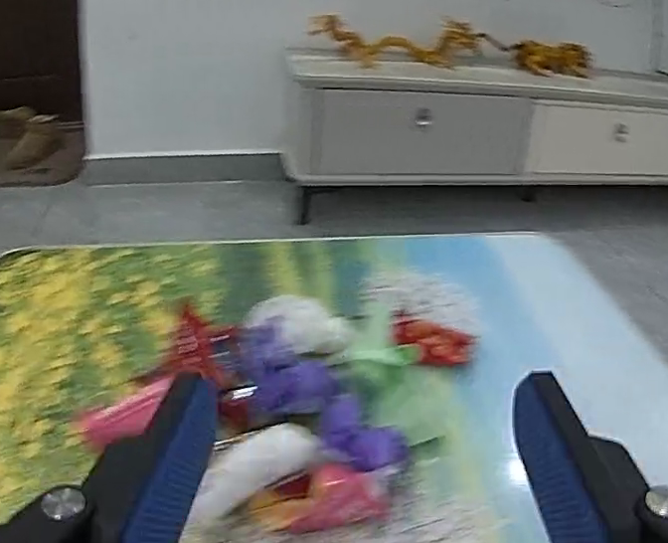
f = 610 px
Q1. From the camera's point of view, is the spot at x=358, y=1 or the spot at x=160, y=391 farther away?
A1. the spot at x=358, y=1

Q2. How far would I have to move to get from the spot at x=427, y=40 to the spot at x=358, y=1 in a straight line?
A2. 24 cm

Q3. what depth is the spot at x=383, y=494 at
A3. 34 cm

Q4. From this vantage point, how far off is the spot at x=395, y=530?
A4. 32 cm

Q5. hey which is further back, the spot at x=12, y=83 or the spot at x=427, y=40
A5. the spot at x=12, y=83

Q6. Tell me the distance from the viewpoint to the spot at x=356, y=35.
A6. 156 cm

